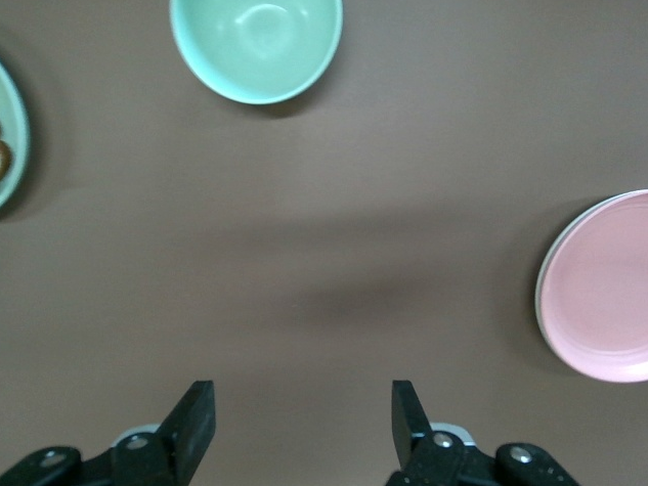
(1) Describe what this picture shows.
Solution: A robot's two black gripper fingers reach over a grey-brown surface with pale green dishware and a round pink plate around the edges.
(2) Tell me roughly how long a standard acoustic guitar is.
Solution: A standard acoustic guitar is about one metre long.
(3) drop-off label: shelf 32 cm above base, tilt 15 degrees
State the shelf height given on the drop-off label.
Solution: 32 cm above base
(4) Work out how far the spot at (217, 250) is from the camera's viewpoint. In cm, please.
Solution: Around 40.9 cm.
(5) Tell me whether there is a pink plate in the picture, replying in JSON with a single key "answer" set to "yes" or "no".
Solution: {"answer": "yes"}
(6) Given 20 cm, is the point located at (540, 294) nearer the camera than that? (yes/no)
Solution: No.
